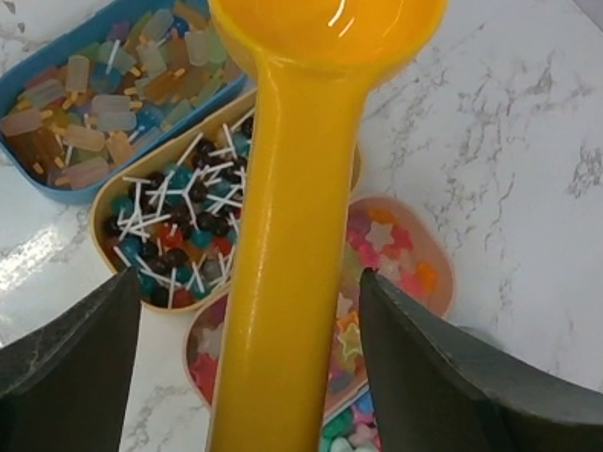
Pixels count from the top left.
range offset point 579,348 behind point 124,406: 13.4 in
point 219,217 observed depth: 16.3 in
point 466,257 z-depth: 18.4 in
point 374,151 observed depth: 18.5 in
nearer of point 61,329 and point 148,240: point 61,329
